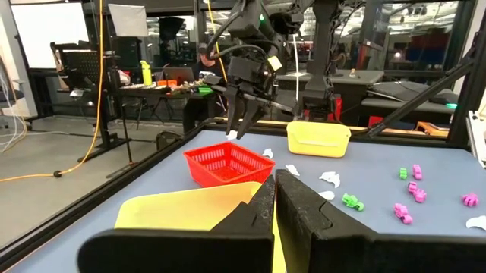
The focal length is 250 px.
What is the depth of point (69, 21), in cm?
330.1
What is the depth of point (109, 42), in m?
2.310
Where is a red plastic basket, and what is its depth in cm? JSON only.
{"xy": [225, 164], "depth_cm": 54.4}
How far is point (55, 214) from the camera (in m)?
0.367
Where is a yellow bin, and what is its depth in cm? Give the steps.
Pixel: (306, 143)
Edges: (288, 137), (348, 141)
Size in pixels = √((348 − 288)² + (141 − 137)²) = 60 px
Physical size ≈ 14.2 cm
Depth = focal length × physical size ÷ size in pixels = 250 × 14.2 ÷ 60 = 59.2 cm
